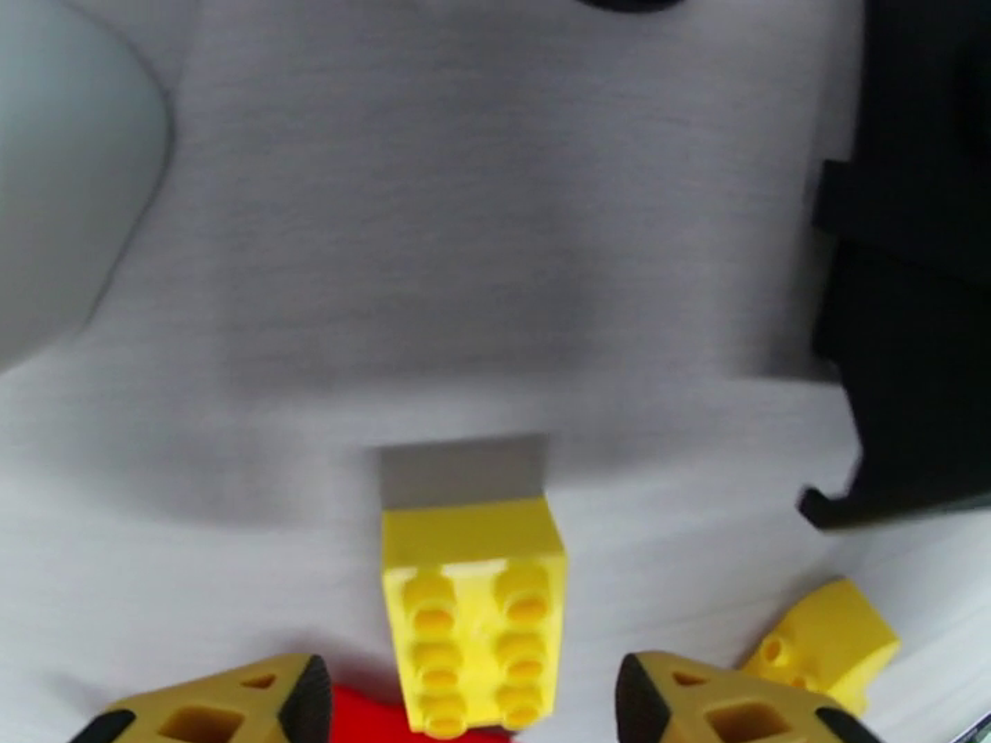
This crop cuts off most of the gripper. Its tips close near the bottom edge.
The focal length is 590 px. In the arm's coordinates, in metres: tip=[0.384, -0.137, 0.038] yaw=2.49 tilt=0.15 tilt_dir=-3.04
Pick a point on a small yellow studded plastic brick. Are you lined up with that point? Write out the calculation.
Small yellow studded plastic brick: at (474, 573)
Spot straight below the gripper: (464, 659)
Error right in the image ≈ 0.002 m
Error up in the image ≈ 0.020 m
Image right, in the arm's axes = (cos(yaw), sin(yaw)) = (cos(2.49), sin(2.49)) = (-0.795, 0.606)
Image up, in the arm's axes = (-sin(yaw), cos(yaw)) = (-0.606, -0.795)
Move = error right · image right + error up · image up = 0.002 · (-0.795, 0.606) + 0.020 · (-0.606, -0.795) = (-0.014, -0.015) m
Goal = tip + move = (0.384, -0.137) + (-0.014, -0.015) = (0.370, -0.152) m
Length of the move = √((-0.014)² + (-0.015)²) = 0.021 m
Lined up (within 0.02 m)? 0.021 ≥ 0.02, so no
